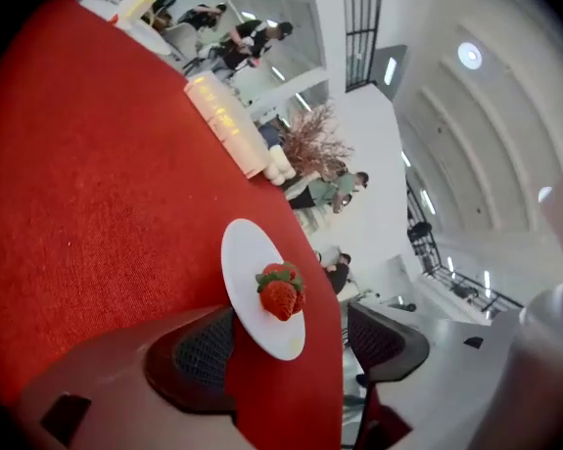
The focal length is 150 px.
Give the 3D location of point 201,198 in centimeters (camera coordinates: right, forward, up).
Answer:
(-8.2, 14.3, 2.8)

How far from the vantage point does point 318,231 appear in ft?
9.640

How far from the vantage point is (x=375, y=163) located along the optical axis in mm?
2653

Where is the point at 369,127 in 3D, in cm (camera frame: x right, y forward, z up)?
(190.5, 264.5, 219.4)

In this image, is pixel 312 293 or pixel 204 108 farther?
pixel 312 293

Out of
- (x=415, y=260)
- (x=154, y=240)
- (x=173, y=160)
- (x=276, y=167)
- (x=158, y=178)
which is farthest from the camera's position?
(x=415, y=260)

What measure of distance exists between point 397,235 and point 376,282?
282.8 centimetres

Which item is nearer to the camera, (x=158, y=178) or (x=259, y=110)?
(x=158, y=178)

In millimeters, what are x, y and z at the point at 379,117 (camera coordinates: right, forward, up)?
(2166, 2557, 2481)

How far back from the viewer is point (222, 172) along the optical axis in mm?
208

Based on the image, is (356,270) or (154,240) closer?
(154,240)

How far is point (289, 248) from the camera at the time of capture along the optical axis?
303 mm

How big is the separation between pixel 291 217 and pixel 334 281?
6.312 ft

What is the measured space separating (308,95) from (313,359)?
6172mm

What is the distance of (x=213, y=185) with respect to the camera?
17.2cm

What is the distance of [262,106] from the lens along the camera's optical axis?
2.513m

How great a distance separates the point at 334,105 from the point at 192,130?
406.1 centimetres

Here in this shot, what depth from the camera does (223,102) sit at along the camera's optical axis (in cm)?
22.5

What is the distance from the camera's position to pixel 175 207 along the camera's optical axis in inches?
4.28

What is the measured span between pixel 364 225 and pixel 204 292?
3202 mm

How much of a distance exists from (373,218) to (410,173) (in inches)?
207.25

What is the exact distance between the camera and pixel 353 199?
2.811 metres

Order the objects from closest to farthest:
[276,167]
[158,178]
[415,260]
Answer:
[158,178]
[276,167]
[415,260]
